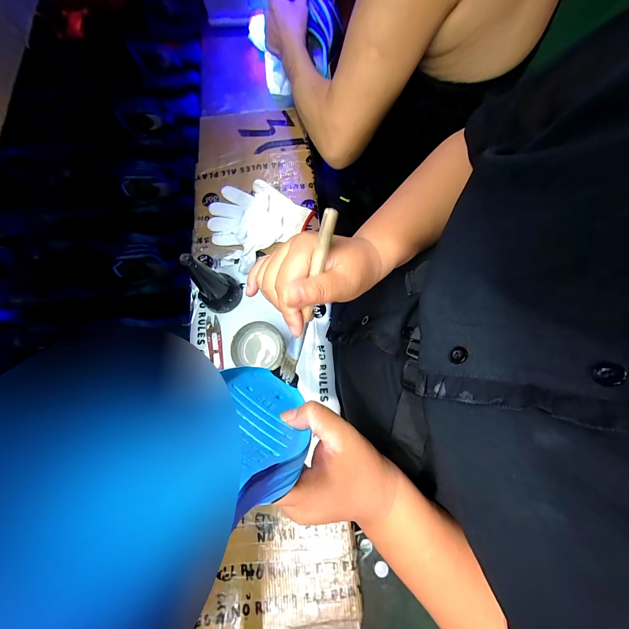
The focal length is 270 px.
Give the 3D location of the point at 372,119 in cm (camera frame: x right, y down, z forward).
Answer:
(9.2, -31.1, 42.8)

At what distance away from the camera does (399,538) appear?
212 millimetres

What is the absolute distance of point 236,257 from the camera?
49.4cm

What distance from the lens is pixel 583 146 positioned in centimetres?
15.0

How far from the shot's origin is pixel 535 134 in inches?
7.81

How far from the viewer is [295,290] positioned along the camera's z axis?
0.188 meters

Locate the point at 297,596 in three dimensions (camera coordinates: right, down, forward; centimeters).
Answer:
(-2.3, 39.2, 37.4)

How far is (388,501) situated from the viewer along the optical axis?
210 mm

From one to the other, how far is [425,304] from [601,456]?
0.128 meters

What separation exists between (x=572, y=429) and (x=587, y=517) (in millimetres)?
36

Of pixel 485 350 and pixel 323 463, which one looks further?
pixel 323 463

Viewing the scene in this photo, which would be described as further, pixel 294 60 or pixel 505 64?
pixel 294 60

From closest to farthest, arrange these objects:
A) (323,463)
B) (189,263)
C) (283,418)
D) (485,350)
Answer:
(485,350)
(323,463)
(283,418)
(189,263)

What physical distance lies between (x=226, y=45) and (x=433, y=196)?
80.5 cm

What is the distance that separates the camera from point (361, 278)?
0.734 feet

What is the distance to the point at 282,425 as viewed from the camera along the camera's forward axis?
0.215m

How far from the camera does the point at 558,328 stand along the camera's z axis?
157mm

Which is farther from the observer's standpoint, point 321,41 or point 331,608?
point 321,41

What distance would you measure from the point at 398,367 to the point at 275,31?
642 millimetres

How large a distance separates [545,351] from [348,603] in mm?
444

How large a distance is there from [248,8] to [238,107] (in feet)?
0.992

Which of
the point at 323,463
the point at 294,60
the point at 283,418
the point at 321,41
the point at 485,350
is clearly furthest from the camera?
the point at 321,41

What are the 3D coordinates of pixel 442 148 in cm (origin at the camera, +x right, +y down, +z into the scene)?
(14.8, -19.1, 30.9)
